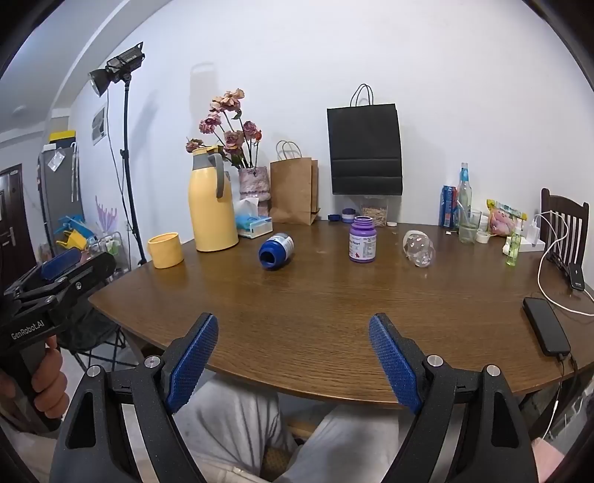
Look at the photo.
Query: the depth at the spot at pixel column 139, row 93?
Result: 102.9 centimetres
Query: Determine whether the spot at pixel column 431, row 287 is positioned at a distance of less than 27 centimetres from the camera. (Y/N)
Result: N
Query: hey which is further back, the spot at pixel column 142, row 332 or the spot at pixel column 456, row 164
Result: the spot at pixel column 456, row 164
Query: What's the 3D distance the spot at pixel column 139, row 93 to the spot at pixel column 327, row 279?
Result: 173.9 centimetres
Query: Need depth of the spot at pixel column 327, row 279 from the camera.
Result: 44.7 centimetres
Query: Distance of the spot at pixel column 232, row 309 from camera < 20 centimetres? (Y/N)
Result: N
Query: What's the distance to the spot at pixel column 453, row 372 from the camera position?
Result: 6.1 centimetres
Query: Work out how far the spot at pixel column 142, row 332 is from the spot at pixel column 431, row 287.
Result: 52.6 centimetres
